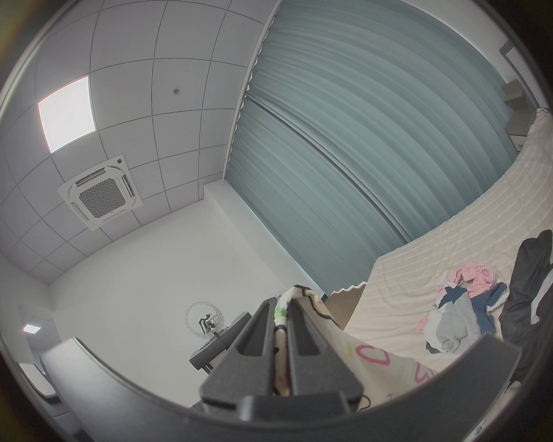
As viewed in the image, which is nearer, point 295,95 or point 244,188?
point 295,95

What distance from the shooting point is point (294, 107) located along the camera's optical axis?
4.273ft

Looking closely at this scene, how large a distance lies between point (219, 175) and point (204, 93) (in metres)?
1.551

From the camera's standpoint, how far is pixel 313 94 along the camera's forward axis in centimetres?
112.2

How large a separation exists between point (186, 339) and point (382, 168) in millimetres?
3033

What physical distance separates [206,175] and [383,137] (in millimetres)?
2594

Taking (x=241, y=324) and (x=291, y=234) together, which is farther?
(x=291, y=234)

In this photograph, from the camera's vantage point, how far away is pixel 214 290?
2.041m

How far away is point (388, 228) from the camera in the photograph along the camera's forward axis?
1233mm

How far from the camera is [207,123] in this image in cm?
166.5

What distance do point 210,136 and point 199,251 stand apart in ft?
5.942

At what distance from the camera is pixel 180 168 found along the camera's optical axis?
1915 millimetres

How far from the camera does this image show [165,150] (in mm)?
1525

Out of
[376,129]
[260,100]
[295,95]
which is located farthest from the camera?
[260,100]

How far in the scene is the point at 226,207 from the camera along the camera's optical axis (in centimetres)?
250.1

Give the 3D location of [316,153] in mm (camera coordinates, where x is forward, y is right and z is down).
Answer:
(1418, 404, -685)

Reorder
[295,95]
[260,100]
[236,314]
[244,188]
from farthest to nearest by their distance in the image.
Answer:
1. [244,188]
2. [236,314]
3. [260,100]
4. [295,95]

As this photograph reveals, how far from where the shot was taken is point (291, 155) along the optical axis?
1626 millimetres

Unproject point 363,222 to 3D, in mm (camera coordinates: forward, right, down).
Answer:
(1395, 885, 20)

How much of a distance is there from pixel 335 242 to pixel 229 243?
175.0 centimetres

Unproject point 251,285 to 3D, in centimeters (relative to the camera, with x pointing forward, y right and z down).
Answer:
(227.7, -41.8, 105.2)

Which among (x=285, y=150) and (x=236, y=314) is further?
(x=236, y=314)

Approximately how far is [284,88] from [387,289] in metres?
2.010
